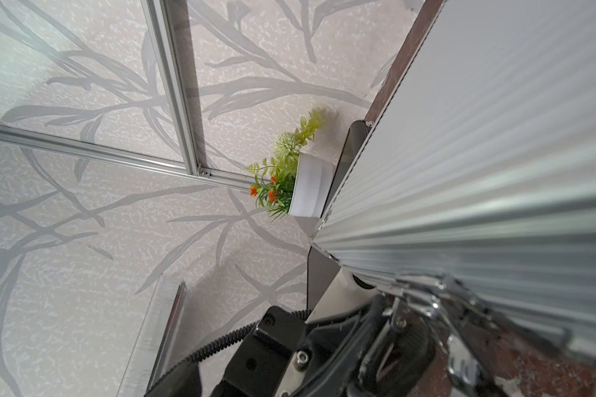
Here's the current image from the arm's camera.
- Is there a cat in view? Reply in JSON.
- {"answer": "no"}
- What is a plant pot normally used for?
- It is normally used to hold a plant.
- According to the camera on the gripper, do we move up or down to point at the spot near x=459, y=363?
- Up
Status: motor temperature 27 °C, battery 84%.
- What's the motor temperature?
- 27 °C
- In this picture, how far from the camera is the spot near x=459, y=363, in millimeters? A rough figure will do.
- 86 millimeters
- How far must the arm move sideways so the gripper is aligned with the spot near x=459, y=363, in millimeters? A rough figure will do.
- 38 millimeters right
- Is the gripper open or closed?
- I can't tell for sure, as the gripper's jaws aren't clearly visible.
